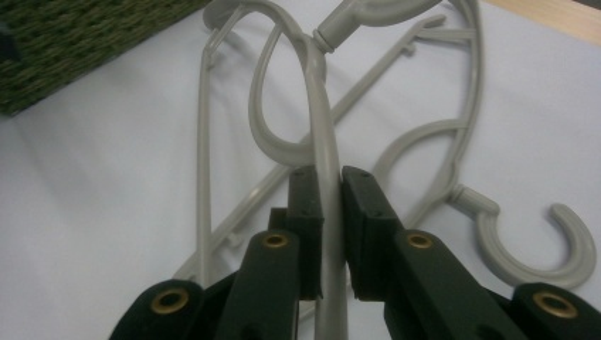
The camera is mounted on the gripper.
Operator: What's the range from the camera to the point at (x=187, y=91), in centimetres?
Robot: Maybe 28.0 centimetres.
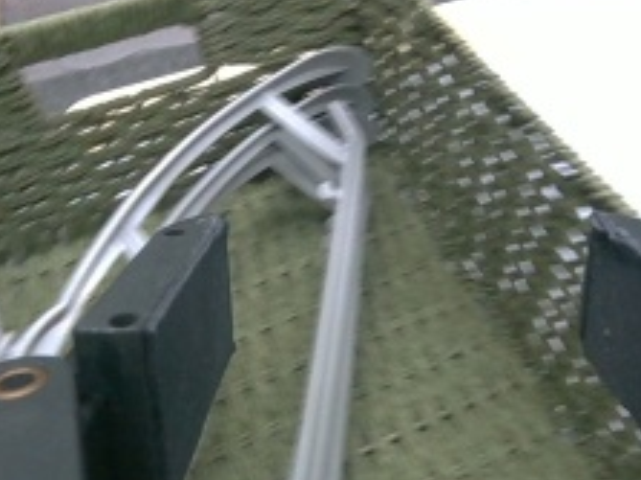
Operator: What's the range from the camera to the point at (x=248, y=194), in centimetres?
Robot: Maybe 35.1 centimetres.
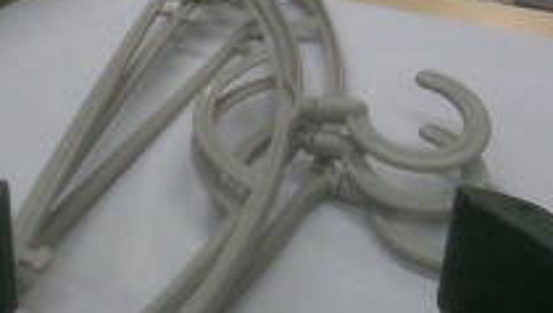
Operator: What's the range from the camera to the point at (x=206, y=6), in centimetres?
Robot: Maybe 43.7 centimetres.
